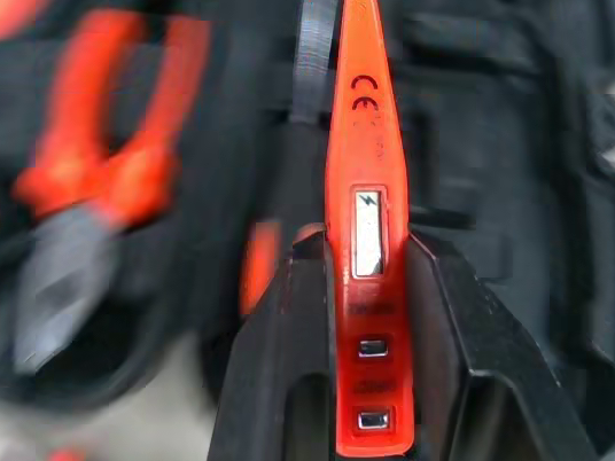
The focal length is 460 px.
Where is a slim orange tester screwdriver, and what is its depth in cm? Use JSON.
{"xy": [364, 211], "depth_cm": 9.1}
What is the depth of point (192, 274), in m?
0.137
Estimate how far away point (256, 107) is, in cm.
16.0
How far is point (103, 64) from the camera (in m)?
0.166
